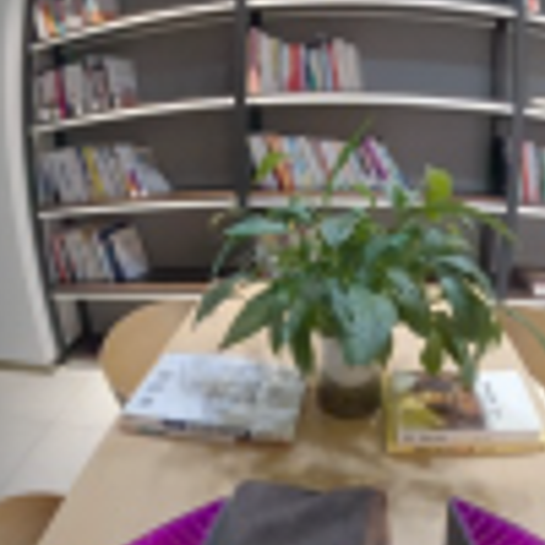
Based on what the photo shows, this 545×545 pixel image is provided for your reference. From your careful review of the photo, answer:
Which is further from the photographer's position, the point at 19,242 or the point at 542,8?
the point at 19,242

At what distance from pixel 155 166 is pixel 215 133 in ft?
1.11

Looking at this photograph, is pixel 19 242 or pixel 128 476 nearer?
pixel 128 476

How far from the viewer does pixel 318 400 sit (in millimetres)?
702

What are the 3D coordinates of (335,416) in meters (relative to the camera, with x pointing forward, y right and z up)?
(0.677, 0.090, -0.212)

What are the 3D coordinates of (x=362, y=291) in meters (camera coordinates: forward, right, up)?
(0.529, 0.100, -0.021)

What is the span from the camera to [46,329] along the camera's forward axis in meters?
2.26

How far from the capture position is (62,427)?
1.86 m

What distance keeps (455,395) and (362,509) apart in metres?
0.26

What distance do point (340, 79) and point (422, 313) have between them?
1599mm

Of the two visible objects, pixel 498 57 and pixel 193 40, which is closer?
pixel 498 57

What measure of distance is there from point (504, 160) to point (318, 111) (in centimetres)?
82.3

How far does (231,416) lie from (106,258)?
1767mm

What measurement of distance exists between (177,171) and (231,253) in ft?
1.56

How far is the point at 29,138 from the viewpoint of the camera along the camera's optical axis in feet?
6.46

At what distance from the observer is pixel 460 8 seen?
1.49 m

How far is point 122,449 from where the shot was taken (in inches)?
24.64

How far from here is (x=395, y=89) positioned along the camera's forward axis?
1.91 metres

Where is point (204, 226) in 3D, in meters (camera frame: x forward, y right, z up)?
(2.296, -0.333, 0.228)

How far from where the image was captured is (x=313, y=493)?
1.563 ft

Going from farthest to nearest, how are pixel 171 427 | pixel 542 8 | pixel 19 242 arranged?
pixel 19 242 > pixel 542 8 > pixel 171 427

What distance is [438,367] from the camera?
21.84 inches

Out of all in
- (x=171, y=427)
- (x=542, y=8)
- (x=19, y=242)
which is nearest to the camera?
(x=171, y=427)
